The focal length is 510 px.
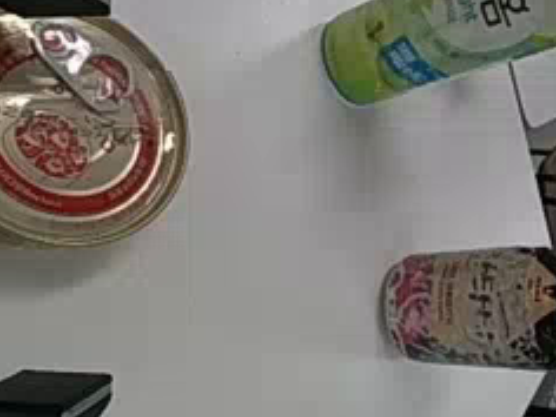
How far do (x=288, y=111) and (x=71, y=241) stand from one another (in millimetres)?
139

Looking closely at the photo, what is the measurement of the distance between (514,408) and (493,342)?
20.5 centimetres

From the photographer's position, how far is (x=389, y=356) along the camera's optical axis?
30.1cm

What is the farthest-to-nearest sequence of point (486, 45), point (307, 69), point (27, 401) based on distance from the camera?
1. point (307, 69)
2. point (486, 45)
3. point (27, 401)

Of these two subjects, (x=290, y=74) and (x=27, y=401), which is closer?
(x=27, y=401)

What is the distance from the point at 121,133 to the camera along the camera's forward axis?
6.92 inches

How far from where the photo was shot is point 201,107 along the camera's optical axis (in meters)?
0.232

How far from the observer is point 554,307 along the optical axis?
0.230 m

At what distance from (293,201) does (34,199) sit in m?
0.132

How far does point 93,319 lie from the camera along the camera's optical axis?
19.1 cm

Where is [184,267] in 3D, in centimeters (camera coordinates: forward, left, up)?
(21.7, 3.7, -2.4)

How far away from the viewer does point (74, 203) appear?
0.534ft

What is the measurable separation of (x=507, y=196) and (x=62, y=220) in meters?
0.398

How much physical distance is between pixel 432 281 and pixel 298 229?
3.24 inches

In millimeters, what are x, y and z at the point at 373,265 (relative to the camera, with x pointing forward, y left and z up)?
(301, -57, -34)

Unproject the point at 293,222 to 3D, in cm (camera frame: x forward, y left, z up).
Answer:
(26.1, -0.9, -0.7)

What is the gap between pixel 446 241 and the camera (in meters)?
0.362

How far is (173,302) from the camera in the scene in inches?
8.34

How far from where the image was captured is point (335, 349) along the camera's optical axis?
27.0 centimetres

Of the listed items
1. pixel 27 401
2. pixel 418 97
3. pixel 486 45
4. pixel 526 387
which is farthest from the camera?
pixel 526 387

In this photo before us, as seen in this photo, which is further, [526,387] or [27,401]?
[526,387]

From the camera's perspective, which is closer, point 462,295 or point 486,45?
point 486,45

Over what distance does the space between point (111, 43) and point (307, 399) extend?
0.180 m
